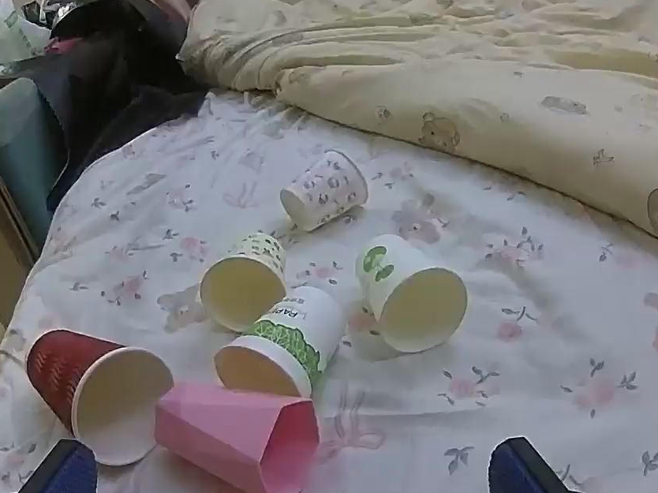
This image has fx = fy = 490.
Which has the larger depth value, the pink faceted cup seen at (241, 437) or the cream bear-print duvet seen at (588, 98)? cream bear-print duvet
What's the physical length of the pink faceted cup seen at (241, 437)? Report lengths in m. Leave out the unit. 0.108
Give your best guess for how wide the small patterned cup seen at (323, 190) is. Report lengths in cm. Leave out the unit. 5.8
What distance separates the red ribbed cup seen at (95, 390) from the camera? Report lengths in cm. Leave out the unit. 30.4
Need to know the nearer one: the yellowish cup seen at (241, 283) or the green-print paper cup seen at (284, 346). green-print paper cup
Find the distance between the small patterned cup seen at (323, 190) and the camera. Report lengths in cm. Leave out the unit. 47.6
